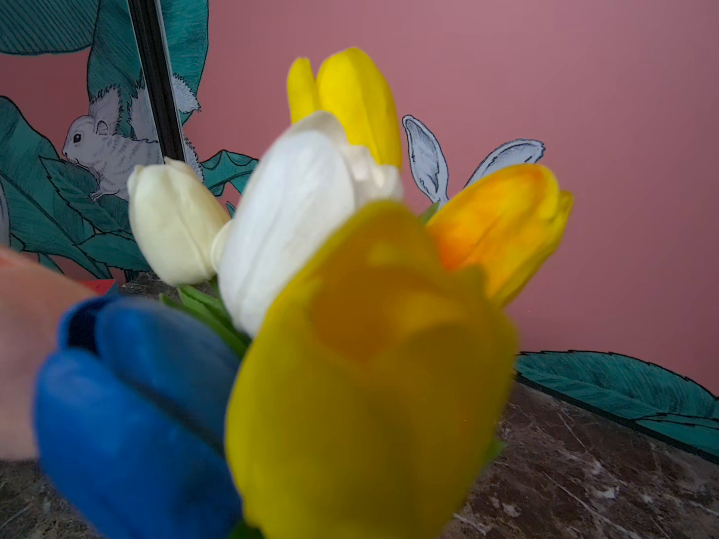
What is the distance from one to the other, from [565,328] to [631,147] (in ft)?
0.70

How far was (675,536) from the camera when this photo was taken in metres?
0.34

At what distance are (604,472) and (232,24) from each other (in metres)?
0.72

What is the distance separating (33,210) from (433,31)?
60.5 centimetres

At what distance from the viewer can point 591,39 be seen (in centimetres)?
34.4

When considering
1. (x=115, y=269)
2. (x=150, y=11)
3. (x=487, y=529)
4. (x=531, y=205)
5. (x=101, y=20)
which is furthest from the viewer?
(x=115, y=269)

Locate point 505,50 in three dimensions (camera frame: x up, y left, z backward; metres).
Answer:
(0.218, -0.153, -0.372)

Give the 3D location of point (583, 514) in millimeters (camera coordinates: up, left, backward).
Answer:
(-224, -217, -344)

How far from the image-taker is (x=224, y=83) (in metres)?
0.53

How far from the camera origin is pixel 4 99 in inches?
15.71

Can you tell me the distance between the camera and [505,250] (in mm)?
87

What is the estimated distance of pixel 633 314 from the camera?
0.42 meters

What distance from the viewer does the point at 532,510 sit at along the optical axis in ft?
0.25

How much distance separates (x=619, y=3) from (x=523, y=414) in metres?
0.41

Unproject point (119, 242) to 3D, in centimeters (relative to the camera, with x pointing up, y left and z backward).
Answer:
(4.7, 45.9, -59.0)

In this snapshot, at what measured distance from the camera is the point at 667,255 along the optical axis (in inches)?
15.27

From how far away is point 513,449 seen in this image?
39.3cm

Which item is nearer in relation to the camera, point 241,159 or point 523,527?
point 523,527

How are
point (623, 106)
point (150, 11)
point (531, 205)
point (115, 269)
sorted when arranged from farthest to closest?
point (115, 269) → point (150, 11) → point (623, 106) → point (531, 205)

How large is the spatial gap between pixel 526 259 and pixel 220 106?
0.61 m

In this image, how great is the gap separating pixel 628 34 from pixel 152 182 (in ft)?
1.40

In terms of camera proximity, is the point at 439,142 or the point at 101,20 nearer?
the point at 439,142

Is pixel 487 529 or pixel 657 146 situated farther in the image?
pixel 657 146
